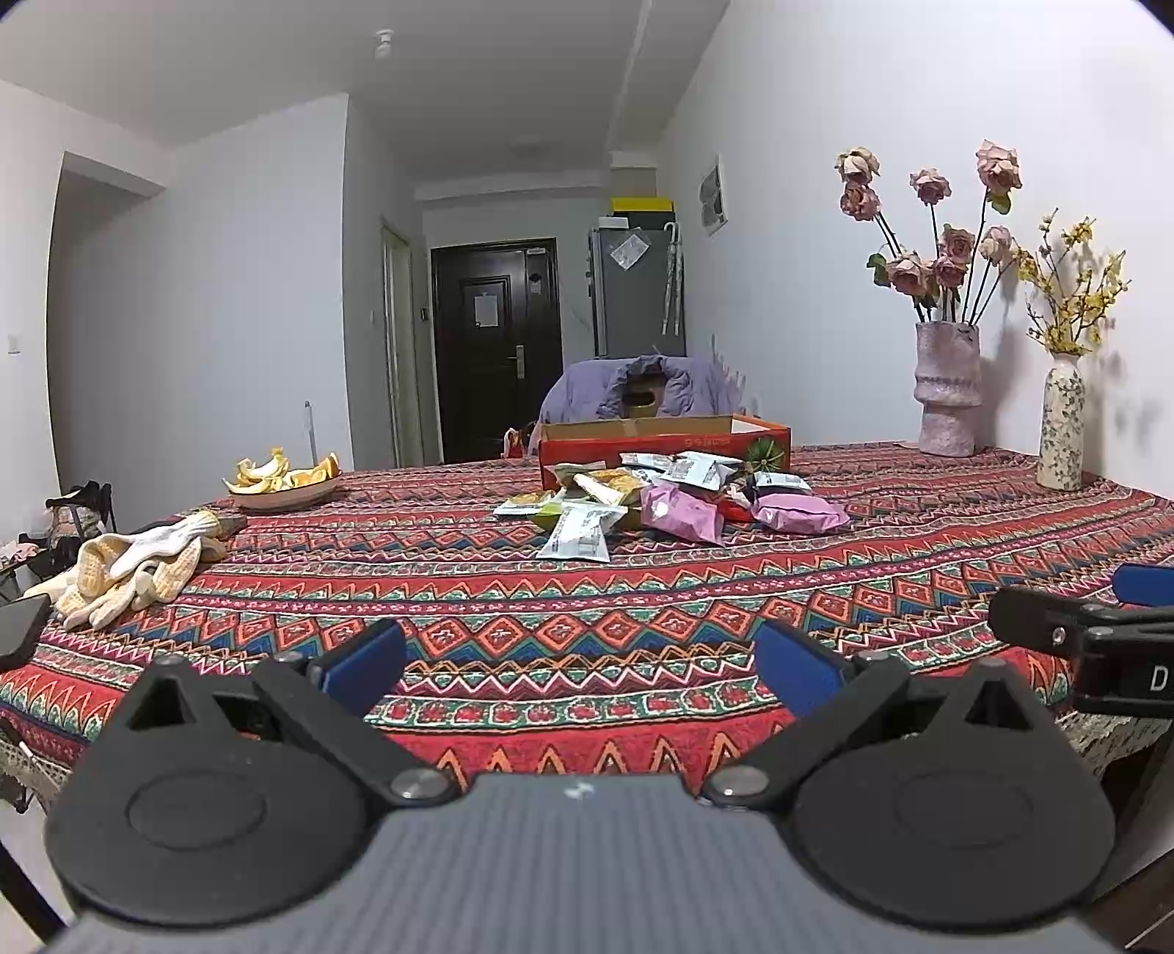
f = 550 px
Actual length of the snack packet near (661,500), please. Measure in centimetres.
close to 7.9 cm
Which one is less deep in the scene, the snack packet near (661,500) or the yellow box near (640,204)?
The snack packet is nearer.
